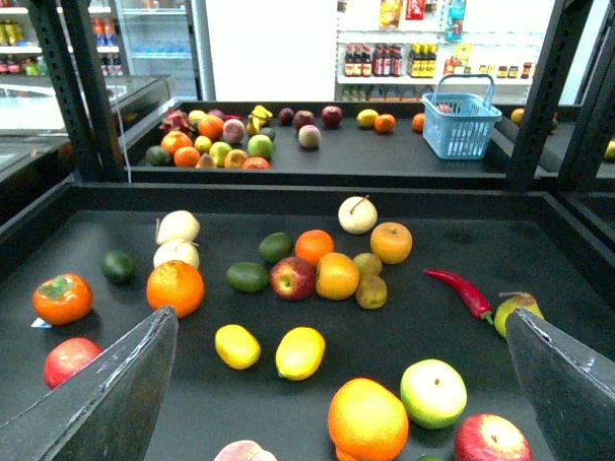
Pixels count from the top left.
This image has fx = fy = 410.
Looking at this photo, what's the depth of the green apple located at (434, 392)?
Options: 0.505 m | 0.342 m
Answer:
0.505 m
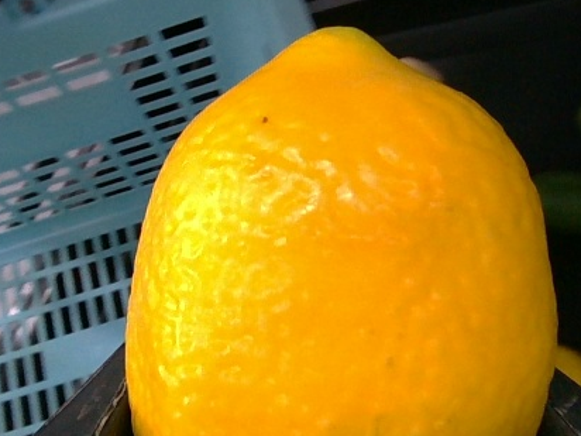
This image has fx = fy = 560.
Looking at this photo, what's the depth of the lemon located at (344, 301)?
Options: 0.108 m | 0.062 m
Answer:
0.062 m
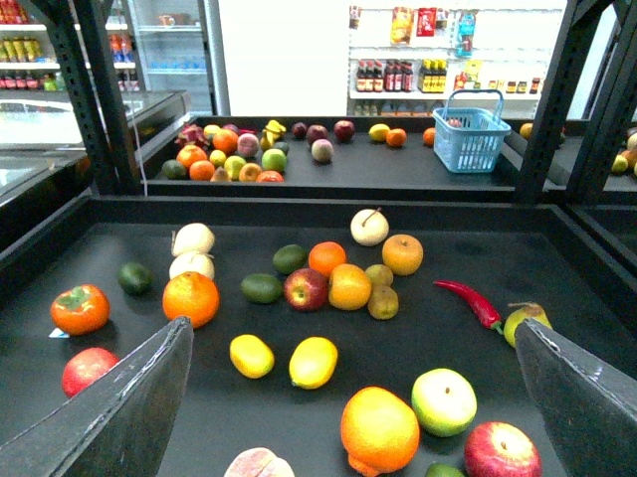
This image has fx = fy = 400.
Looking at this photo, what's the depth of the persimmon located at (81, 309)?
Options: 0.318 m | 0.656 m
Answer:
0.656 m
